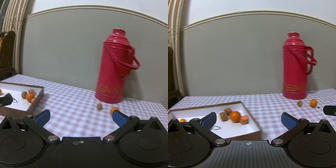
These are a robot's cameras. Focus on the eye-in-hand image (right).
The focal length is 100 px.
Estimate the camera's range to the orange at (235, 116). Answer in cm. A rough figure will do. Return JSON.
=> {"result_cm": 31}
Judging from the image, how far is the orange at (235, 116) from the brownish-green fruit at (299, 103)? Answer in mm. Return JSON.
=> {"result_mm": 293}
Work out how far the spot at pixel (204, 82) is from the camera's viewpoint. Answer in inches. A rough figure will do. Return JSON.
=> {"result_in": 25}
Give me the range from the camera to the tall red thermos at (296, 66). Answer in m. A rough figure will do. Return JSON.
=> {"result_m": 0.46}
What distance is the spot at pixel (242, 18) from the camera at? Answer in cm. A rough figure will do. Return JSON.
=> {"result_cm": 55}
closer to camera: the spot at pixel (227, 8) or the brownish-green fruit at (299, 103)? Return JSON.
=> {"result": "brownish-green fruit at (299, 103)"}
